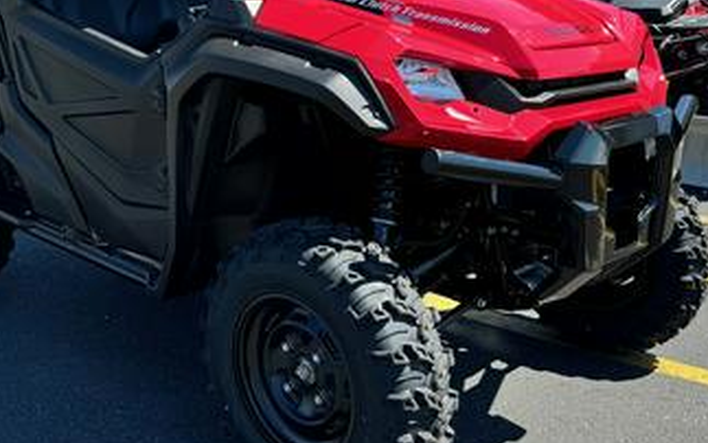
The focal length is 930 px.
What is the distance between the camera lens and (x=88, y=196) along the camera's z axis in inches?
131

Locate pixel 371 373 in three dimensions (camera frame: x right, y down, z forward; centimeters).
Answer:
(4, 38, 238)

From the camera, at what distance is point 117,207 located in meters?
3.20

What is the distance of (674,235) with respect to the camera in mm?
3352

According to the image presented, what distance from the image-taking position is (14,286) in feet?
14.1

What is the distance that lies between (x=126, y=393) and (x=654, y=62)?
213cm

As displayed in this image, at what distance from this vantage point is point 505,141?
2419 mm

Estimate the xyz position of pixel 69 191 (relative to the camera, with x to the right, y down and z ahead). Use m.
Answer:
(-1.06, -0.11, 3.40)

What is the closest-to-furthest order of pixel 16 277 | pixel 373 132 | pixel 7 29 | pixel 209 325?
pixel 373 132, pixel 209 325, pixel 7 29, pixel 16 277

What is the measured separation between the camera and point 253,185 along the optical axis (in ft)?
9.48

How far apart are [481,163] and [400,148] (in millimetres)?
270

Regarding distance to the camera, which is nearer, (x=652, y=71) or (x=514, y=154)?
(x=514, y=154)

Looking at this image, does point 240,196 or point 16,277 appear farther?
point 16,277

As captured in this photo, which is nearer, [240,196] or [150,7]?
[240,196]

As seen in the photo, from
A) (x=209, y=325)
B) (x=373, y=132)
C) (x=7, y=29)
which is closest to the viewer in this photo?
(x=373, y=132)

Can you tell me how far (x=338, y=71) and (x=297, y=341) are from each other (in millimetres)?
792

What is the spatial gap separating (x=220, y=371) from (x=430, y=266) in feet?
2.26

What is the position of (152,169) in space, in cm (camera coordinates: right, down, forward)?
(-67, -17, 304)

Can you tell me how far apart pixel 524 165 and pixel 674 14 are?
5.00 meters

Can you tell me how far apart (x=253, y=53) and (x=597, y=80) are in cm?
101

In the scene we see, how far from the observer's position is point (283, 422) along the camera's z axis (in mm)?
2742

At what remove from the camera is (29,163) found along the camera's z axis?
3.53 meters

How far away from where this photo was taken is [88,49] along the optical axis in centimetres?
311
